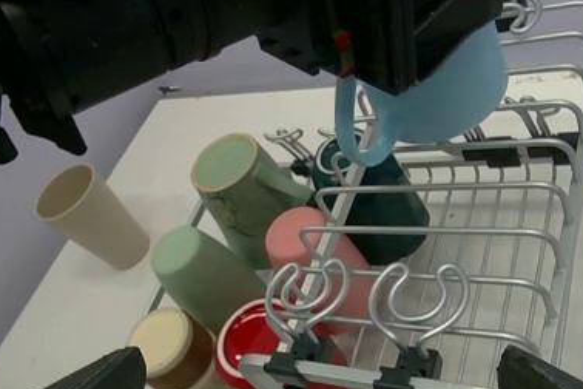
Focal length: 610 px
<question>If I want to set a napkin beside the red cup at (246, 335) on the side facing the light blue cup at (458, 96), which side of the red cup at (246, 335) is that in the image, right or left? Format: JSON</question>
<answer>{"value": "right"}</answer>
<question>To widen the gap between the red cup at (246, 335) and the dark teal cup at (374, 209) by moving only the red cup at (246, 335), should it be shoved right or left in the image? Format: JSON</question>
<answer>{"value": "left"}</answer>
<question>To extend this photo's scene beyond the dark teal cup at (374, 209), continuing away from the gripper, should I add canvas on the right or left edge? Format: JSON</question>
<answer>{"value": "right"}</answer>
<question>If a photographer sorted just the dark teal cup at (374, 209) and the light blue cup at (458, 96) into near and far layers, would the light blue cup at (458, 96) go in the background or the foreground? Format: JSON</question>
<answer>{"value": "the foreground"}</answer>
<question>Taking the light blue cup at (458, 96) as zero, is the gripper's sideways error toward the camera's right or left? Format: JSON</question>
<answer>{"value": "left"}</answer>
